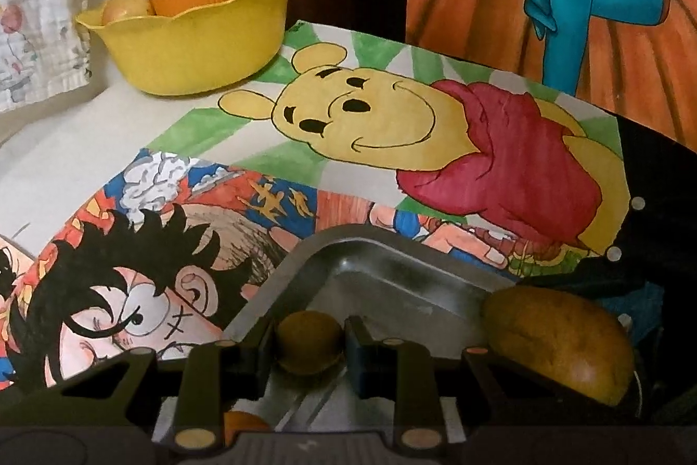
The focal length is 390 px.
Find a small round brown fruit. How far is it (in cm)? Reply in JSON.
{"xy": [309, 338], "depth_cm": 14.7}
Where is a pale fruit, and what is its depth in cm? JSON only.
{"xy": [129, 4], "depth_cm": 27.7}
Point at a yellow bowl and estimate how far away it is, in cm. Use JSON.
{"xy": [210, 47], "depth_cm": 28.2}
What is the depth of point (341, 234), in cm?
20.1
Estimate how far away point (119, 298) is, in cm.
19.7
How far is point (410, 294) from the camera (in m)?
0.187
